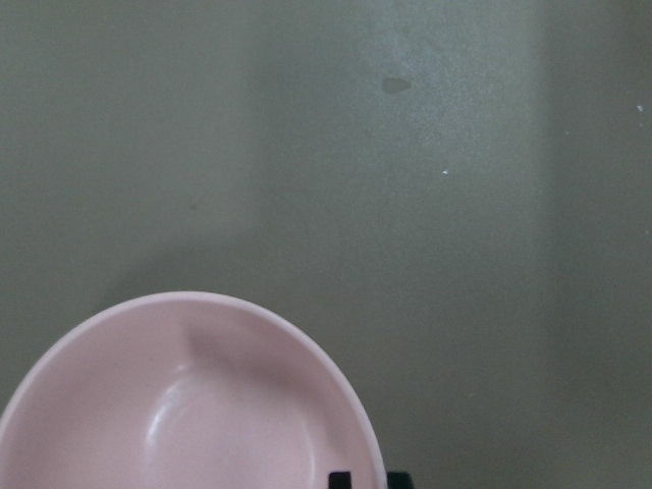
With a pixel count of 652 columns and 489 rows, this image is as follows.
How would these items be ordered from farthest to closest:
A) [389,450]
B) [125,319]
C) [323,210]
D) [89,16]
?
[89,16], [323,210], [389,450], [125,319]

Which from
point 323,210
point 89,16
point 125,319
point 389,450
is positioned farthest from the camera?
point 89,16

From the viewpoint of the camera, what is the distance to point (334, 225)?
0.215 m

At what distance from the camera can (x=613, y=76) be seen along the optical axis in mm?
214

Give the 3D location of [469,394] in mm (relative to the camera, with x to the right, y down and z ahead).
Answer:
(59, 64, 197)

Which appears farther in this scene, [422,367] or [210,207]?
[210,207]

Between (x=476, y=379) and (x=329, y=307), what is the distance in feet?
0.226

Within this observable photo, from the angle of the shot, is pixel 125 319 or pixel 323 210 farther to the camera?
pixel 323 210

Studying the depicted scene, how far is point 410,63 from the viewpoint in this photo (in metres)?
0.225

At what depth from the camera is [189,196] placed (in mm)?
225

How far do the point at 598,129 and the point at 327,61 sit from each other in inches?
5.06

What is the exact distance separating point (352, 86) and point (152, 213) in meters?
0.114

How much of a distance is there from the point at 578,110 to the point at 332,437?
17.9cm

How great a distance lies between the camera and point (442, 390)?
0.651 feet

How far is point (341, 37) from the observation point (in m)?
0.231

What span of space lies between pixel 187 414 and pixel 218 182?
0.105 m

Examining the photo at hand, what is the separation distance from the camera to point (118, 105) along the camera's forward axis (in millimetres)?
237

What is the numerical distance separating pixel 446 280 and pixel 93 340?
0.470ft

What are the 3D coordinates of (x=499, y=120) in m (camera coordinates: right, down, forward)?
(0.079, -0.056, 0.216)

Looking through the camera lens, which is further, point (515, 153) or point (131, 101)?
point (131, 101)

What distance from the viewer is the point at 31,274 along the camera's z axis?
22.6cm

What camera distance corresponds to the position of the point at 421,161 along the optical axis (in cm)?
21.6

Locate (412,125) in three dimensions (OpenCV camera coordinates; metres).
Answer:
(0.040, -0.055, 0.220)
